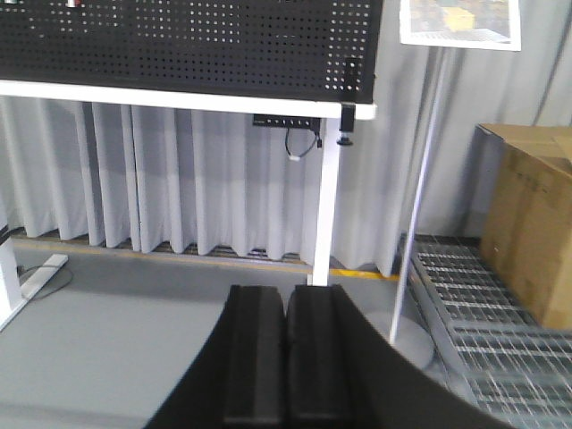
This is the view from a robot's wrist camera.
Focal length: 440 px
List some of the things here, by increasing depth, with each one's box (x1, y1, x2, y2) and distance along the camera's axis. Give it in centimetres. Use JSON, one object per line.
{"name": "black pegboard", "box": [0, 0, 383, 103], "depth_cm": 92.2}
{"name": "white desk", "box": [0, 80, 376, 299], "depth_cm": 94.0}
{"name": "black power strip", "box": [252, 114, 321, 134], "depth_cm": 97.9}
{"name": "metal grate", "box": [411, 29, 510, 43], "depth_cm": 106.6}
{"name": "metal sign stand", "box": [390, 47, 452, 345], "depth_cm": 112.8}
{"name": "metal grate", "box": [468, 377, 572, 428], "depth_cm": 115.7}
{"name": "metal grate", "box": [452, 327, 572, 377], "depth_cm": 127.5}
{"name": "cardboard box", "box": [481, 124, 572, 329], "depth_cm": 136.6}
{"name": "metal grate", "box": [416, 239, 535, 324], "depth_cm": 150.3}
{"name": "white curtain", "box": [0, 0, 572, 274], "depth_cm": 178.8}

